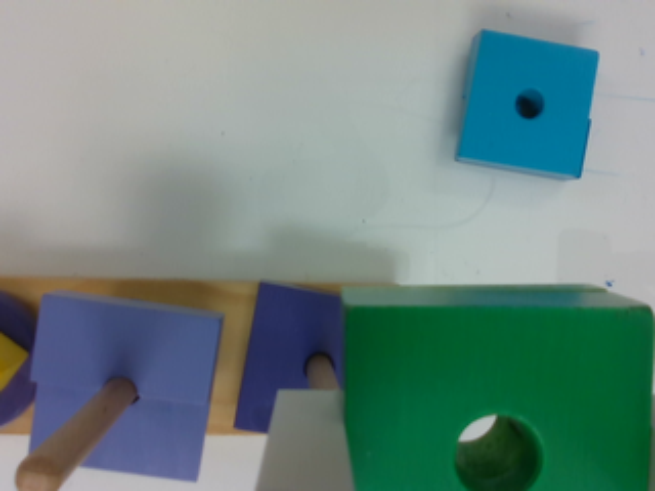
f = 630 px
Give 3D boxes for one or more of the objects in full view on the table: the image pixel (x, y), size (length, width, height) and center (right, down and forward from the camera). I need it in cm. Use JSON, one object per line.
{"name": "blue wooden block", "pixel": [527, 101], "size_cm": [7.3, 7.1, 2.6], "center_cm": [11.1, -7.8, 36.2]}

